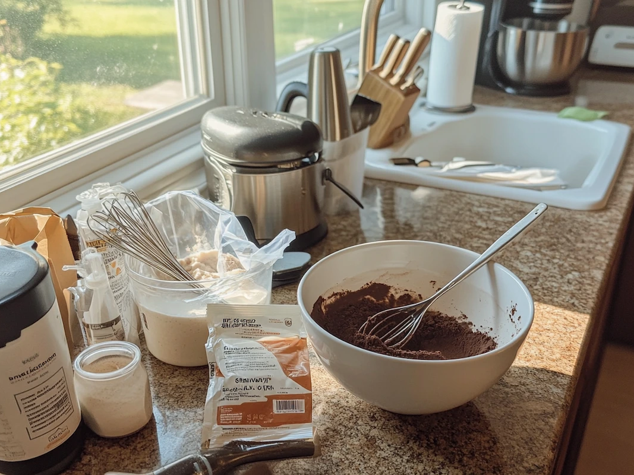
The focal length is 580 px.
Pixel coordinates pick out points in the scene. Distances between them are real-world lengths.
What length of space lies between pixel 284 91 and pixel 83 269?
1.86 ft

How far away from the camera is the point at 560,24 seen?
1.83m

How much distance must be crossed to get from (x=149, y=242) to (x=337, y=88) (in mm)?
480

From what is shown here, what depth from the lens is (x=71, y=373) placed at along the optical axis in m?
0.53

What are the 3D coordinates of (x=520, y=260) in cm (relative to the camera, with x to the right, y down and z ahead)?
(33, 4, 92)

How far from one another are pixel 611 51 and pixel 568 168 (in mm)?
730

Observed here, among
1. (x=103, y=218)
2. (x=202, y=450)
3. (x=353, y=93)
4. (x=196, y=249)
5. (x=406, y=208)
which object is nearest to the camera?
(x=202, y=450)

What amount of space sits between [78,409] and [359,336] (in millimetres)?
291

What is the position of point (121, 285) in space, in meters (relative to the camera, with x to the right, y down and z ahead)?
(-0.24, 0.06, 0.71)

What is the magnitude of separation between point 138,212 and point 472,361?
414 millimetres

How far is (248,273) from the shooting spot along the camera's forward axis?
66 cm

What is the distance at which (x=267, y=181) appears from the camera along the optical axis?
2.82 feet

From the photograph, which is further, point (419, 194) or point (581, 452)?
point (581, 452)

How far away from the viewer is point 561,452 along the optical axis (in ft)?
2.57

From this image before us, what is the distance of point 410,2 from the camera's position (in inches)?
82.6

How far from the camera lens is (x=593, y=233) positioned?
39.4 inches

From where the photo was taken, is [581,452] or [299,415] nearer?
[299,415]

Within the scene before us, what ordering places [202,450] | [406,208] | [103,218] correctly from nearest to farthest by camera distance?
[202,450]
[103,218]
[406,208]

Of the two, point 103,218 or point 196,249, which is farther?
point 196,249

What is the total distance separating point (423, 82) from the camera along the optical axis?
1.76 meters

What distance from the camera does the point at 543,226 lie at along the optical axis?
1029 mm

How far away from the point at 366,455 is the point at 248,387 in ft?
0.44

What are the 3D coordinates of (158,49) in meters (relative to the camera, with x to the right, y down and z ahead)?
(-0.31, -0.37, 1.11)
